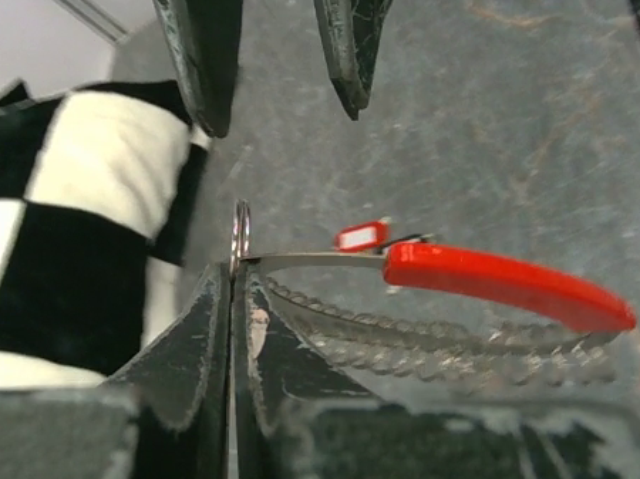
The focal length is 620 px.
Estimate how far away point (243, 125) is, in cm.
70.4
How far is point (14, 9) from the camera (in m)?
0.94
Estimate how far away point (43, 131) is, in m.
0.64
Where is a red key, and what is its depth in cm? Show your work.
Position in the image: (361, 238)
Edges: (334, 243), (389, 232)
Apparent size = √((389 - 334)² + (243 - 232)²) = 56 px
True size ≈ 4.8 cm
Distance from the camera = focal length × true size / apparent size = 620 × 4.8 / 56 = 53.1 cm
